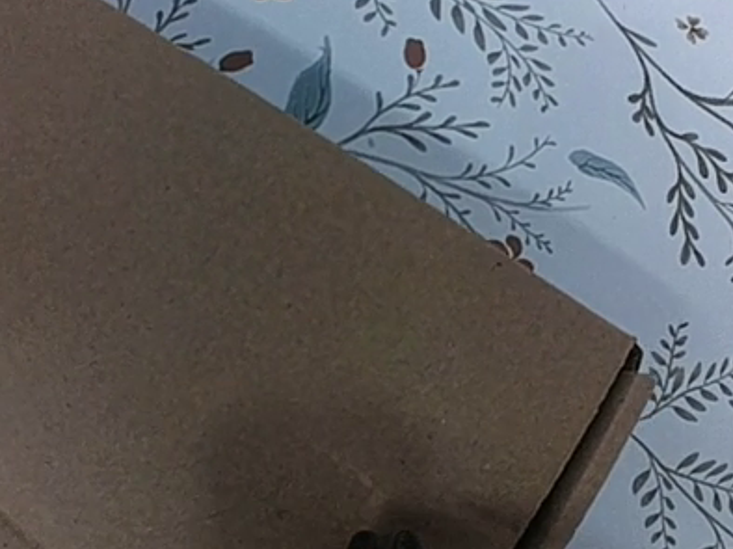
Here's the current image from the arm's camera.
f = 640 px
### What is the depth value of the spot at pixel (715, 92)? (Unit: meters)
Seen from the camera, the spot at pixel (715, 92) lies at a depth of 0.171 m.

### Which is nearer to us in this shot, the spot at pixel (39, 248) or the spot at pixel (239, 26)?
The nearer to the camera, of the spot at pixel (39, 248) and the spot at pixel (239, 26), is the spot at pixel (39, 248).

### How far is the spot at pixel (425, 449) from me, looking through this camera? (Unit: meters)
The camera sees the spot at pixel (425, 449) at a depth of 0.101 m.

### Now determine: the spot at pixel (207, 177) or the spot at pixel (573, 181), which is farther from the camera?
Between the spot at pixel (207, 177) and the spot at pixel (573, 181), the more distant from the lens is the spot at pixel (573, 181).

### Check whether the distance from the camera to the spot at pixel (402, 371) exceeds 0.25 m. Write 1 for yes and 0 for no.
0

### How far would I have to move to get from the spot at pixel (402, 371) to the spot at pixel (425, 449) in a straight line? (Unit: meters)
The estimated distance from the spot at pixel (425, 449) to the spot at pixel (402, 371) is 0.013 m.

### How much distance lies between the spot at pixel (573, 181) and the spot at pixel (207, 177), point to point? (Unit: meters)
Measured in 3D, the distance from the spot at pixel (573, 181) to the spot at pixel (207, 177) is 0.101 m.

